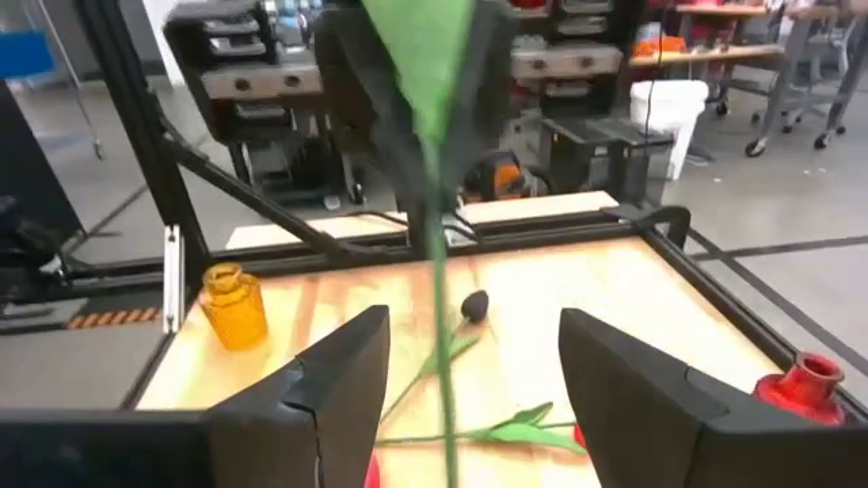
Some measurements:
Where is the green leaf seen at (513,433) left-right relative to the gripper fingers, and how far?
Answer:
63 millimeters right
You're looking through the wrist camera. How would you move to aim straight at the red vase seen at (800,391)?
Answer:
268 millimeters right, 165 millimeters down
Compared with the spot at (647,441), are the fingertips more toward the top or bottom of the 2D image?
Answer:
Top
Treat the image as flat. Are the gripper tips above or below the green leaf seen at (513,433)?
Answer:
Above
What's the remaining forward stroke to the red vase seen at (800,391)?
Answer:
177 millimeters
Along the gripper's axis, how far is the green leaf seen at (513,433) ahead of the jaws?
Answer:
234 millimeters
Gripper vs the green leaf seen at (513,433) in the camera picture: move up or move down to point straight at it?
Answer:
Down
